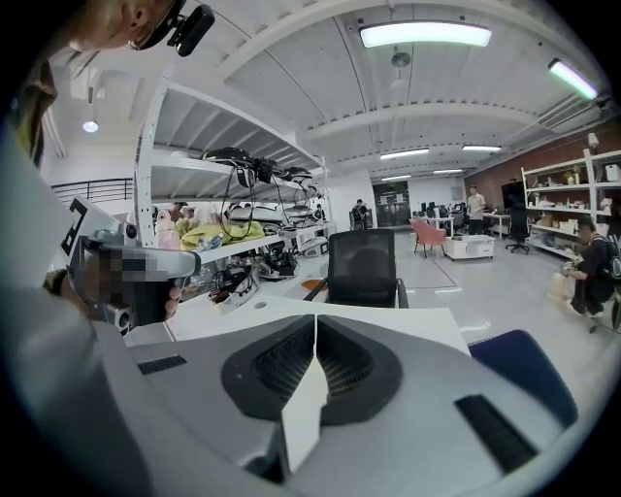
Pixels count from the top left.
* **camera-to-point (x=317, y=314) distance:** 0.50 metres.
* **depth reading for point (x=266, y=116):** 1.63 metres.
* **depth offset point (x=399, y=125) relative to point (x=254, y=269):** 1.25 metres.
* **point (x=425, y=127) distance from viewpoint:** 2.22 metres.
